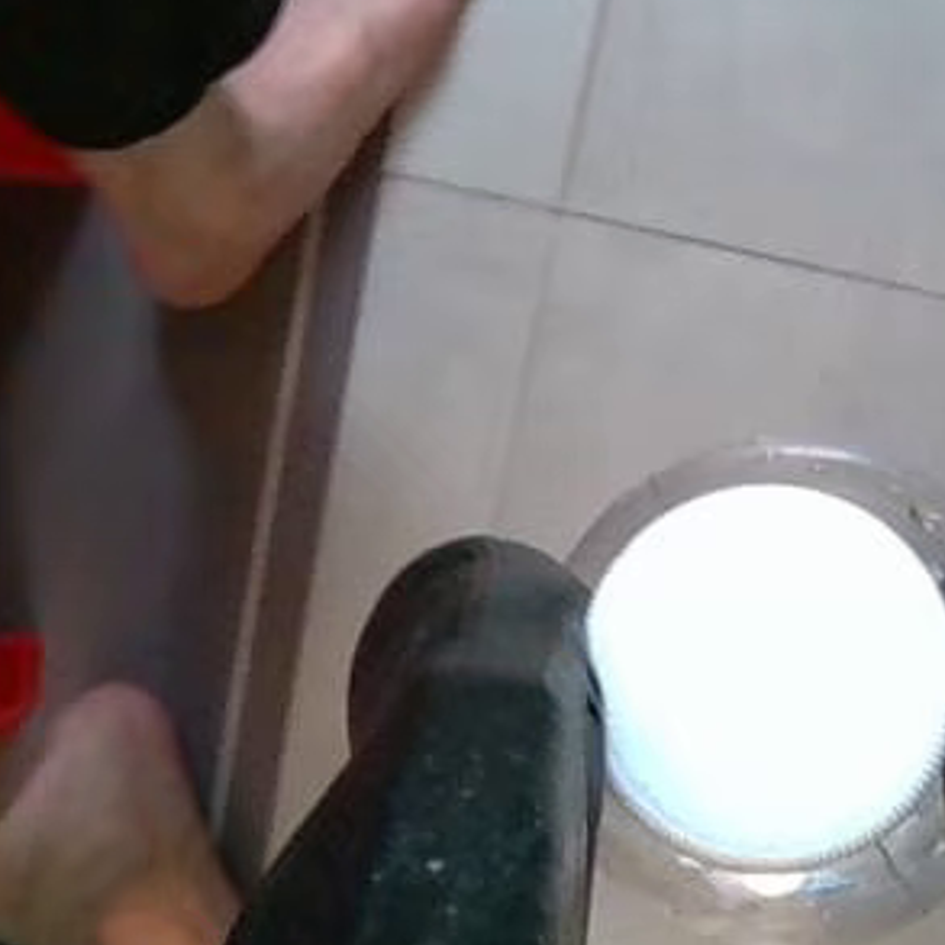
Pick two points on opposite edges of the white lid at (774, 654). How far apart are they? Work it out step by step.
Physical size ~ 2.7 cm
Edges: (748, 489), (808, 861)
Apparent size = sqrt((808 - 748)**2 + (861 - 489)**2) = 377 px
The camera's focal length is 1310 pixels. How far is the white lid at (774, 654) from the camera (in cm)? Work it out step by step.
Depth = focal length * physical size / apparent size = 1310 * 2.7 / 377 = 9.4 cm
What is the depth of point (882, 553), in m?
0.092
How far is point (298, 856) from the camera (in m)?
0.064
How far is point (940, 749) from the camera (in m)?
0.091
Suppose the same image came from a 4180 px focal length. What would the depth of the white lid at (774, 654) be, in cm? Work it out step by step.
Depth = focal length * physical size / apparent size = 4180 * 2.7 / 377 = 29.9 cm
